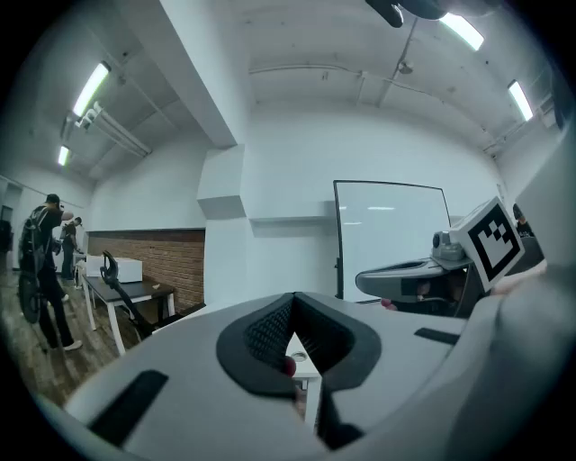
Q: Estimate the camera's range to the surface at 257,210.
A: 1135 mm.
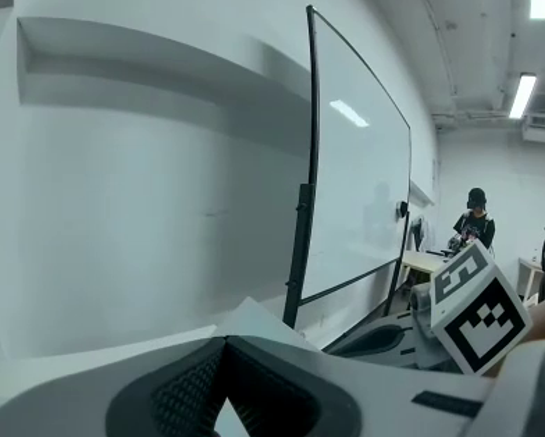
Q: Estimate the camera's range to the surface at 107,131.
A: 427 mm.
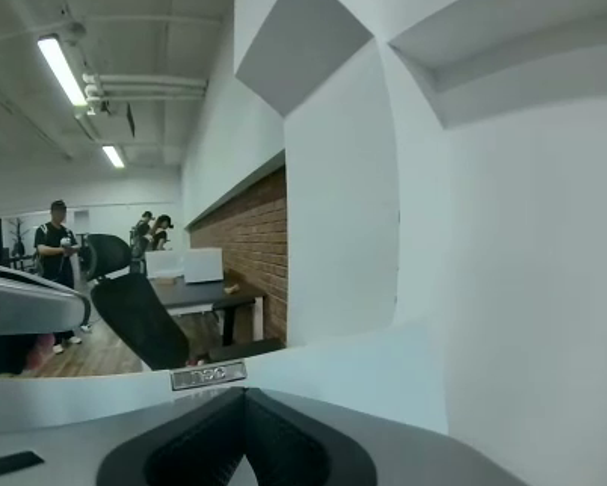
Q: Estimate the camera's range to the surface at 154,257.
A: 1712 mm.
